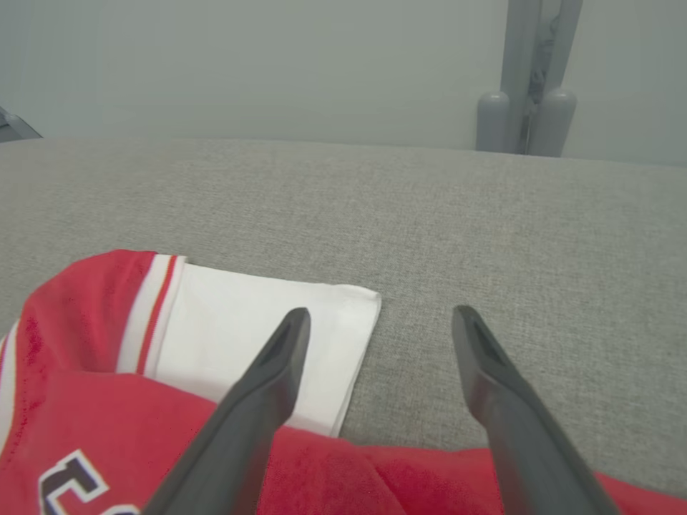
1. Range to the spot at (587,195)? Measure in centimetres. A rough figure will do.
19 centimetres
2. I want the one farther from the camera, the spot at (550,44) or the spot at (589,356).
The spot at (550,44)
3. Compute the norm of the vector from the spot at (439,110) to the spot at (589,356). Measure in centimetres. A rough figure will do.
41 centimetres
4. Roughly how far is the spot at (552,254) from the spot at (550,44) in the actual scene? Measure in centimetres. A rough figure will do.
31 centimetres
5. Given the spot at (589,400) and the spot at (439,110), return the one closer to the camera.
The spot at (589,400)
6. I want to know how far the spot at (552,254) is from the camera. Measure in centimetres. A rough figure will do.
17 centimetres
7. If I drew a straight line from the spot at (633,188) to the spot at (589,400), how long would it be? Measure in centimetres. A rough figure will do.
14 centimetres
